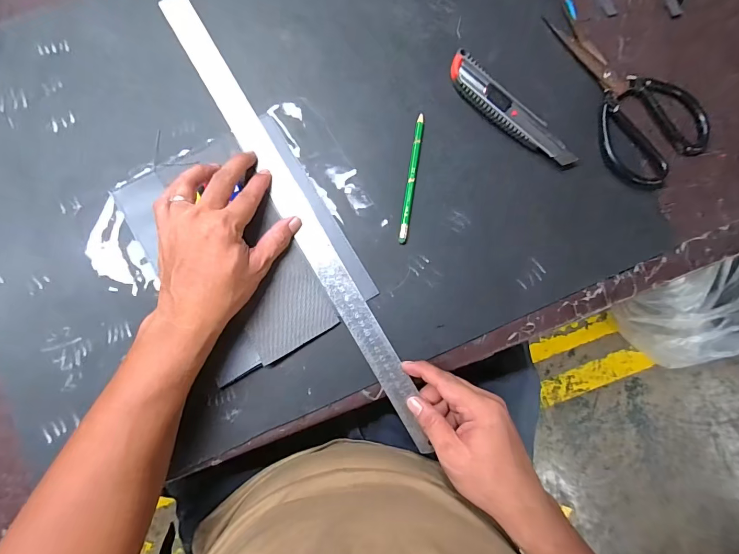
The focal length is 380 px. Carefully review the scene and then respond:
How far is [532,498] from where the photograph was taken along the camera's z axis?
0.294 meters

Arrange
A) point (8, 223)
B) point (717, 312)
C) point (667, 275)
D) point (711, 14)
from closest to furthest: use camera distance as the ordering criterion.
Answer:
point (8, 223) → point (667, 275) → point (711, 14) → point (717, 312)

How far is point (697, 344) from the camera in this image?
1029 mm

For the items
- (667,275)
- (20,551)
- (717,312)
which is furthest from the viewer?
(717,312)

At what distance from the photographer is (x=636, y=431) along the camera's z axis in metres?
1.154

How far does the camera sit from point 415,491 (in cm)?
31.3

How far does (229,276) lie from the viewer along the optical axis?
0.320 metres

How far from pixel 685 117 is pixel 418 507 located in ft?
1.636

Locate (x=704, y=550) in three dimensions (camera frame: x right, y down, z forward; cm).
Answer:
(105.6, 86.1, 114.6)

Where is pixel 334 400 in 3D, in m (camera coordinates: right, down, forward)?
(-0.034, 0.121, 0.369)

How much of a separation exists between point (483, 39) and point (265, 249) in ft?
1.088

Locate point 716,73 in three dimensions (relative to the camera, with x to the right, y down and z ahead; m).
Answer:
(0.407, -0.238, 0.437)

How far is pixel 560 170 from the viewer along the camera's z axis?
40.1 cm

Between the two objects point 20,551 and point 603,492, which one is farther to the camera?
point 603,492

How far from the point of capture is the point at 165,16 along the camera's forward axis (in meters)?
0.398

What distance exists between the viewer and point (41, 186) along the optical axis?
377 millimetres

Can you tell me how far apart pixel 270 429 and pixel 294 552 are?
11.8 centimetres

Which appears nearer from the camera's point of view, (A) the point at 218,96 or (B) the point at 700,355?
(A) the point at 218,96

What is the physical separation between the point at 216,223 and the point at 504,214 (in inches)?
11.06

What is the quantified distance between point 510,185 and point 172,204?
329 mm

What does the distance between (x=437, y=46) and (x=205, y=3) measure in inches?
9.73

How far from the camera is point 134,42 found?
15.54 inches

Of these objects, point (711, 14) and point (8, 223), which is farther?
point (711, 14)
